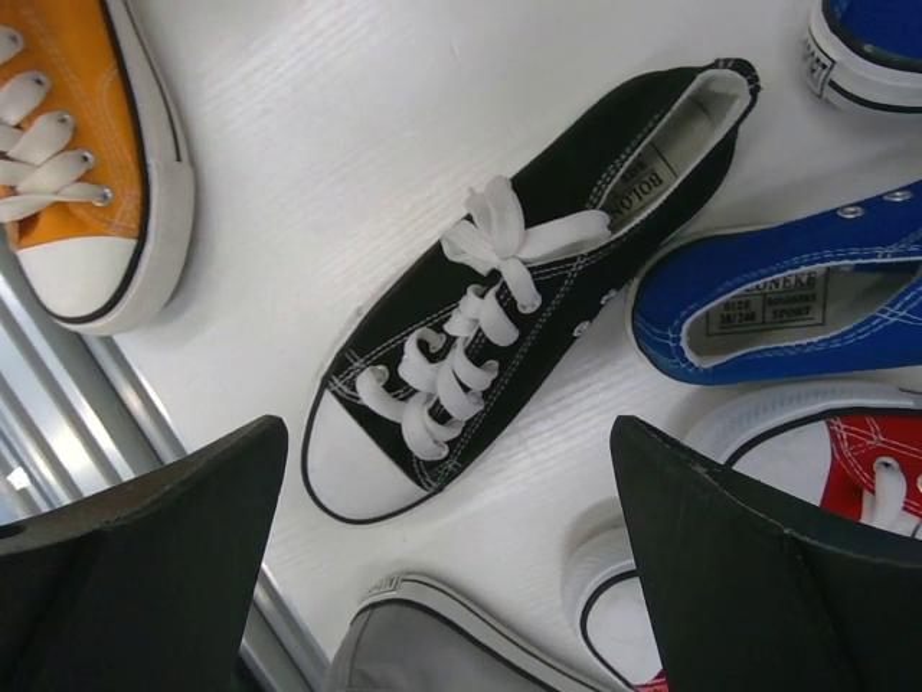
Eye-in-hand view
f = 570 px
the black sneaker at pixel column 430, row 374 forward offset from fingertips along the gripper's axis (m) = 0.059
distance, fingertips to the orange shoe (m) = 0.215
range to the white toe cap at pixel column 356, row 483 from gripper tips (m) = 0.128
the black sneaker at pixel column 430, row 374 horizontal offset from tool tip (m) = left 0.009
